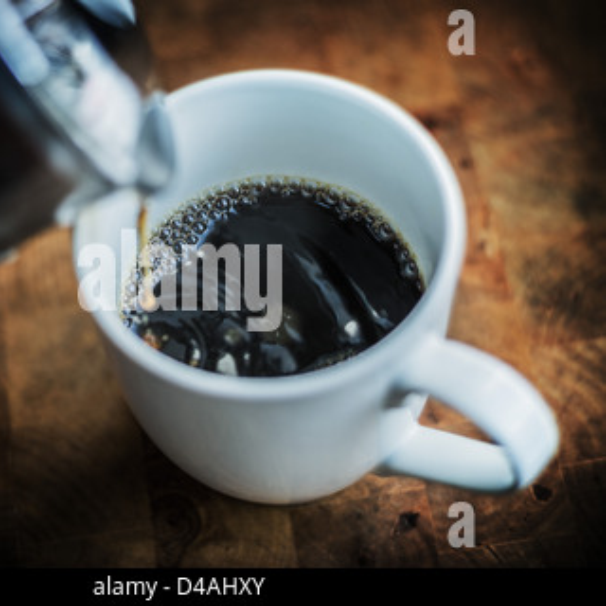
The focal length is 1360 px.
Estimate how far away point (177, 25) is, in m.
0.45
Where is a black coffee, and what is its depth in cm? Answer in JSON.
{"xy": [309, 290], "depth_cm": 35.0}
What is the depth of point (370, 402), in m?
0.30
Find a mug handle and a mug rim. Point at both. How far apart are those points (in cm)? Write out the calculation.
Mug handle: pixel (485, 409), depth: about 28.4 cm
Mug rim: pixel (370, 353), depth: about 28.8 cm
Difference in the image plane: about 2.6 cm
Depth difference = 28.8 - 28.4 = 0.4 cm
Total distance = sqrt(difference in the image plane^2 + depth difference^2) = sqrt(2.6^2 + 0.4^2) = 2.6 cm
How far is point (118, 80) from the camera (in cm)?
35.0
